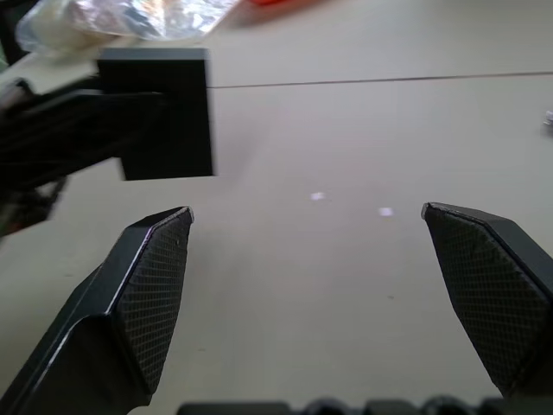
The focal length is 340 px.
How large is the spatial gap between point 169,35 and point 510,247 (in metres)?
0.49

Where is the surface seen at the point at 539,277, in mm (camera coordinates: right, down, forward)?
(49, 13, 61)

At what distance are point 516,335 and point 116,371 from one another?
0.245 feet

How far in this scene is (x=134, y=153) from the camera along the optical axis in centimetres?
14.4

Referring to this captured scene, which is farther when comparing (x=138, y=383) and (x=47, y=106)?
(x=47, y=106)

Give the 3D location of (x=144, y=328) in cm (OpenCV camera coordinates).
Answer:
(-2.5, 2.3, 6.6)

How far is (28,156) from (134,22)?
373 millimetres

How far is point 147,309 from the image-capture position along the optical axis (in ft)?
0.22

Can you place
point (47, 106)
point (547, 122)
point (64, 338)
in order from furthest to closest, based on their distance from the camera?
point (547, 122) > point (47, 106) > point (64, 338)

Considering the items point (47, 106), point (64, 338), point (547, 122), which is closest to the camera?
point (64, 338)

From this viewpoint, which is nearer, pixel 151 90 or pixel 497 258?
pixel 497 258

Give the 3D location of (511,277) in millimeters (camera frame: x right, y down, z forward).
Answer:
(47, 13, 65)

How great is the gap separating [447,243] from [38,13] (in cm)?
54.7

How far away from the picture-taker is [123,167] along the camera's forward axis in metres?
0.15

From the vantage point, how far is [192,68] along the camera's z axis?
13.2 cm

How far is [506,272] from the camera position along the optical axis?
0.07 metres

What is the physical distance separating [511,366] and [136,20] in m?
0.50

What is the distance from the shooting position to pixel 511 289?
65 mm

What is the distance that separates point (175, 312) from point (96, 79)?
0.10 metres

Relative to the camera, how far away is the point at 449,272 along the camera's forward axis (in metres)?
0.09

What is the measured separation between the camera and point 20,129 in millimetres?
125

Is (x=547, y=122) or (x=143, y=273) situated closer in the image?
(x=143, y=273)

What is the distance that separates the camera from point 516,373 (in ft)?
0.20
